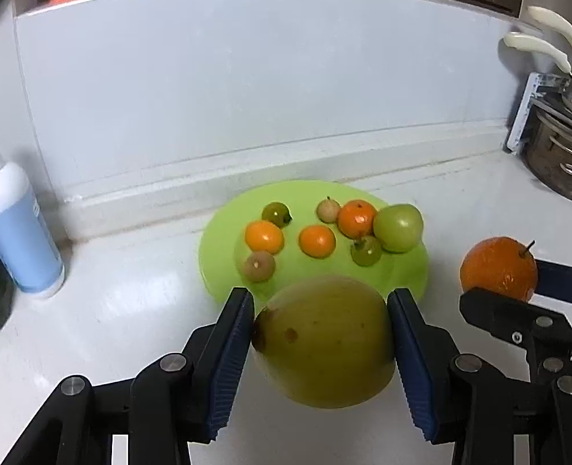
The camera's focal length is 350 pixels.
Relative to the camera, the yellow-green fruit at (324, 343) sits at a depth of 0.100 m.
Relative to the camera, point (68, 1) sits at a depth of 0.216 m.
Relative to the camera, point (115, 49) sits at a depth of 0.262 m.
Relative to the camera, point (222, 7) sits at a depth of 0.275 m.
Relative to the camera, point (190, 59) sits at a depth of 0.298 m.
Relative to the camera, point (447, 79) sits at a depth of 0.431 m.
